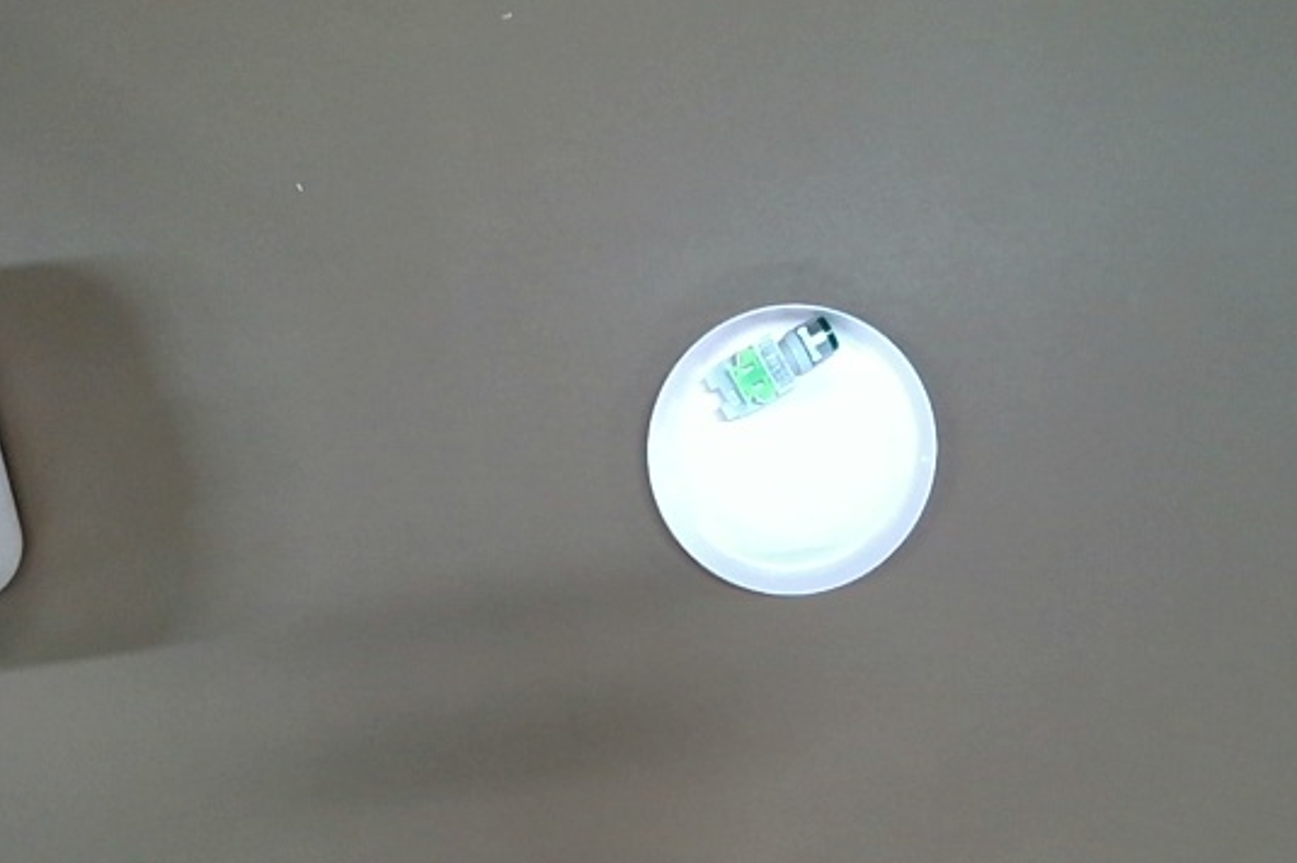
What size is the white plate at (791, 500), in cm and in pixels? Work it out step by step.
Real span ≈ 18.5 cm
Opposite edges: (648, 449), (936, 449)
Apparent span = 936 - 648 = 288 px
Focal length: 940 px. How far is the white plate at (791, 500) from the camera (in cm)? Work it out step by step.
Depth = focal length · real span / apparent span = 940 · 18.5 / 288 = 60.4 cm
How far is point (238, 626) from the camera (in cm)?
63.5
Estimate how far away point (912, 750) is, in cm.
64.8
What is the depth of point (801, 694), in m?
0.64
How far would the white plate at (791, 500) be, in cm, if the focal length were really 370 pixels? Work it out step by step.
Depth = focal length · real span / apparent span = 370 · 18.5 / 288 = 23.8 cm
